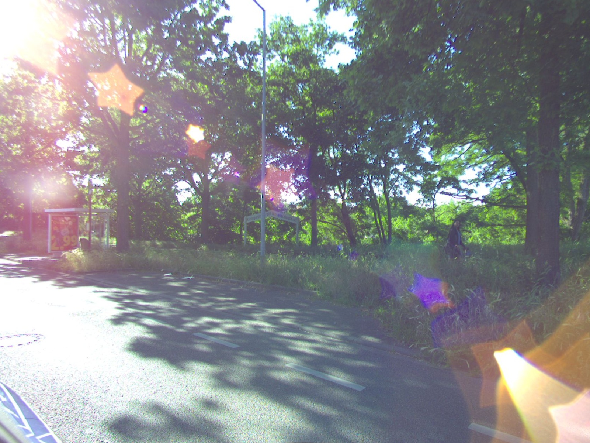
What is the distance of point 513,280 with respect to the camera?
20.5ft

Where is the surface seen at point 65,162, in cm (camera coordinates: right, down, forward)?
(-1513, -379, 2472)

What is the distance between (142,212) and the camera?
109 ft

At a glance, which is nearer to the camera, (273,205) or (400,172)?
(400,172)

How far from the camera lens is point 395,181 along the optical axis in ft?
70.7

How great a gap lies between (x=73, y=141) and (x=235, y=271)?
2311cm

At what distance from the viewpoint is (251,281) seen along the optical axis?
398 inches

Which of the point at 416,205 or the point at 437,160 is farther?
the point at 437,160

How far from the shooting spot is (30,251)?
23.8 meters

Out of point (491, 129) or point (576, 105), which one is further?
point (491, 129)

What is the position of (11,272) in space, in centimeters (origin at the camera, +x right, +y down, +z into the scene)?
(-1035, 180, 1378)

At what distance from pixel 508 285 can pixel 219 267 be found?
7744mm

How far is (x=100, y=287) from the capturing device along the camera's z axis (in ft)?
33.8

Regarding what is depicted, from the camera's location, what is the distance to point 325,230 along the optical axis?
2987 centimetres

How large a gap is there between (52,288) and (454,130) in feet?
35.5

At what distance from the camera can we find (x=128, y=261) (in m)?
13.3

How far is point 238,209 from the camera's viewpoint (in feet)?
91.7

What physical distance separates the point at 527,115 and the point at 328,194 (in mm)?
17442

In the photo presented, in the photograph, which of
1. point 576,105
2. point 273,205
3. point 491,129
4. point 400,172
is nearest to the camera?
point 576,105

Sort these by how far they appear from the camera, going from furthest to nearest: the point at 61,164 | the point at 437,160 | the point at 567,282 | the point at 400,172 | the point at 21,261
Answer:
the point at 437,160
the point at 61,164
the point at 400,172
the point at 21,261
the point at 567,282

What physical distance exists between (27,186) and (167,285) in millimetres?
21310

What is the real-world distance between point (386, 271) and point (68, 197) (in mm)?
64941

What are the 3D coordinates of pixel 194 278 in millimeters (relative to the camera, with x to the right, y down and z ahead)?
(-3021, 1688, 11254)
